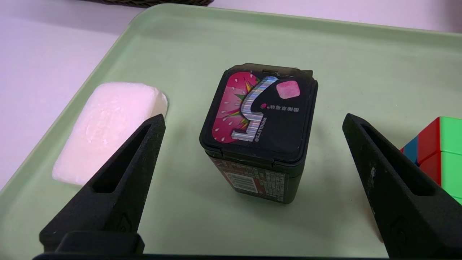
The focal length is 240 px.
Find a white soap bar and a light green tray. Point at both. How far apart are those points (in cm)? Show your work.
White soap bar: at (122, 103), depth ≈ 17.9 cm
Light green tray: at (387, 69), depth ≈ 18.6 cm
Difference in the image plane ≈ 21.0 cm
Depth difference = 18.6 - 17.9 = 0.7 cm
Distance = √(difference in the image plane² + depth difference²) = √(21.0² + 0.7²) = 21.0 cm
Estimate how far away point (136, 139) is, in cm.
9.9
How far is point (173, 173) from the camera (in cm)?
17.6
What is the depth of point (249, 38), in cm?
22.8
